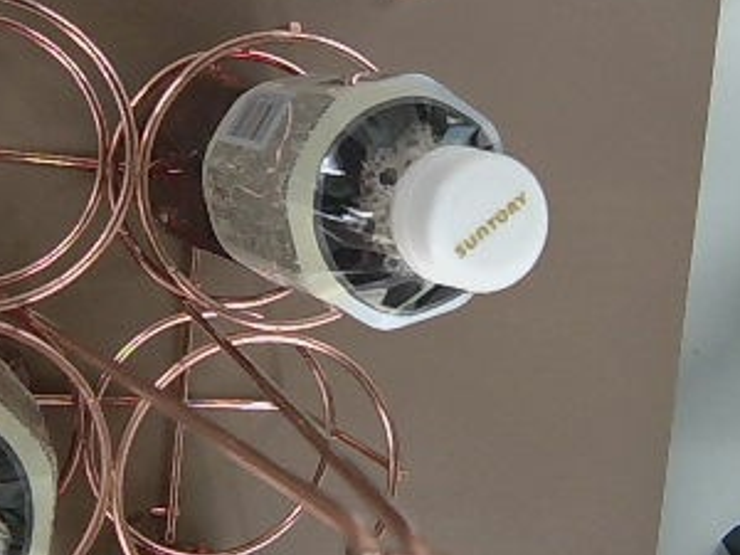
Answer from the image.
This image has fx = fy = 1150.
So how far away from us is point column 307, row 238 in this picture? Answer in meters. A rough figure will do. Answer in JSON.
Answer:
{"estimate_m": 0.27}
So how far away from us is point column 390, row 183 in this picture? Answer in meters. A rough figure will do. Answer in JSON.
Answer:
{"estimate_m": 0.27}
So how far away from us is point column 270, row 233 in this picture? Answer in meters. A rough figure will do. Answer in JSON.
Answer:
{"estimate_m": 0.29}
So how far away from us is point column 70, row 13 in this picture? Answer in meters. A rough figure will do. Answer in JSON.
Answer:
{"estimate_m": 0.42}
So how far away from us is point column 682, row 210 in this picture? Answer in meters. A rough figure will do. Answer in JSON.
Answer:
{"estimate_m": 0.52}
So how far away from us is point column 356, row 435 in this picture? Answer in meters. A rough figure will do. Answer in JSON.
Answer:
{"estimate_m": 0.47}
